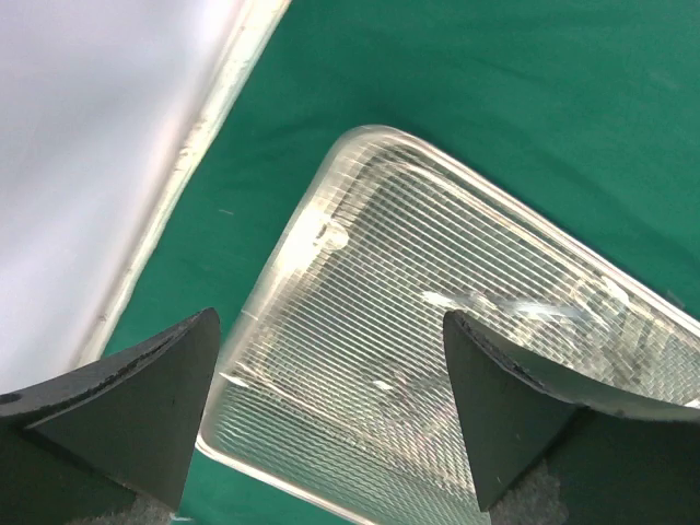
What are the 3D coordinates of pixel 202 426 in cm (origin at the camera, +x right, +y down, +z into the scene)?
(-10.3, 11.3, 30.4)

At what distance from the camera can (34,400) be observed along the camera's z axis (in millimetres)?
71

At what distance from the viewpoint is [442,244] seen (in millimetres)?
294

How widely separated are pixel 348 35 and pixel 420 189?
102 millimetres

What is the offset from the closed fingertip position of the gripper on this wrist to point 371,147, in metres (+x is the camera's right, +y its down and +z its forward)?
(0.020, -0.093, 0.122)

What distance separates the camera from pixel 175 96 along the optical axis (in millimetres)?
261

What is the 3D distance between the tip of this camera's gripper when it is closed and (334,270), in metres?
0.158

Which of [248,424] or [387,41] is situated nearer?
[387,41]

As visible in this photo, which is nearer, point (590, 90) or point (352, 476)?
point (590, 90)

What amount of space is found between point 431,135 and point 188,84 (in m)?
0.152

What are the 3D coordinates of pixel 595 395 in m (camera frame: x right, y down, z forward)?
(0.044, 0.023, 0.075)

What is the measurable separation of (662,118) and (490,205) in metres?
0.109

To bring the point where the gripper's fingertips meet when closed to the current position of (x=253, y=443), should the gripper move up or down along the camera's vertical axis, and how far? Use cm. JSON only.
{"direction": "down", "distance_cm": 11.3}

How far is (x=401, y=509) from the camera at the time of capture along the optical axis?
0.341m

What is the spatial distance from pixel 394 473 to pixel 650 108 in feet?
1.067

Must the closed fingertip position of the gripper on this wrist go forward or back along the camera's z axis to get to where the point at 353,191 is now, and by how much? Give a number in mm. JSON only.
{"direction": "forward", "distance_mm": 134}

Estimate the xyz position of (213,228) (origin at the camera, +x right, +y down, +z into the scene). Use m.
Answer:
(-0.094, -0.028, 0.303)

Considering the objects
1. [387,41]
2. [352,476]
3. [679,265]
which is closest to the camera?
[387,41]

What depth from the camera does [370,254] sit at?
300 mm

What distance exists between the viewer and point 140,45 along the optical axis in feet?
0.728

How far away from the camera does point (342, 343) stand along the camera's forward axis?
33.1cm

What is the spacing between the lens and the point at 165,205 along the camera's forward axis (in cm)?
29.8

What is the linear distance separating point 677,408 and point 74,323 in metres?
0.375

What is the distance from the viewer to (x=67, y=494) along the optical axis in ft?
0.228

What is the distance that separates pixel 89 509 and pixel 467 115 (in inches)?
10.17

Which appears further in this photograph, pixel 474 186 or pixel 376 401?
pixel 376 401

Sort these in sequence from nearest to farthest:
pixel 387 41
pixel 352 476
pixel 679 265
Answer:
pixel 387 41 → pixel 679 265 → pixel 352 476
